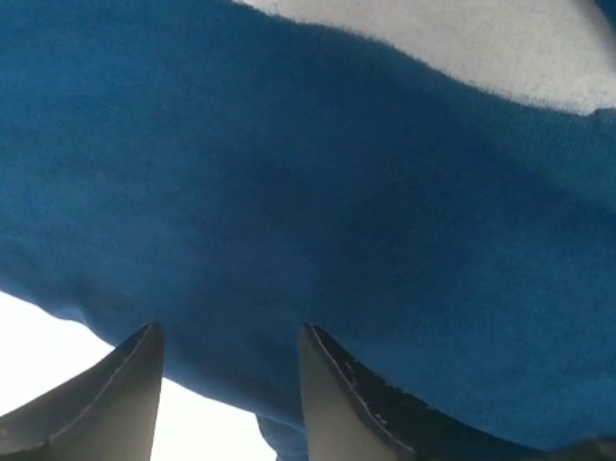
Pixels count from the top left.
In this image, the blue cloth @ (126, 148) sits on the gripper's left.
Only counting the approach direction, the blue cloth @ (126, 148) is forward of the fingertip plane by 0.058 meters.
